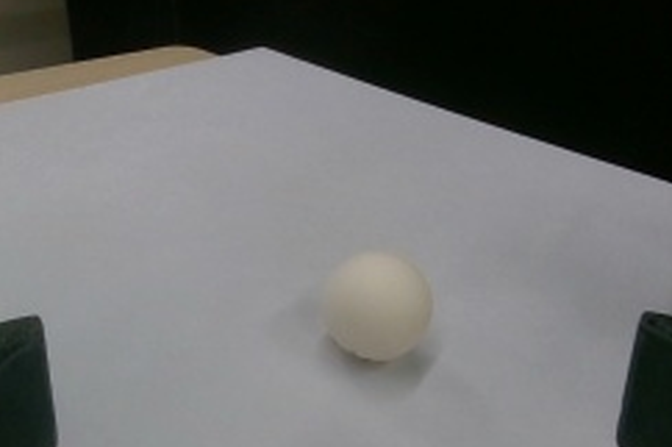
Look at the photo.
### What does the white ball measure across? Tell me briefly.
I'd say 3.7 cm.

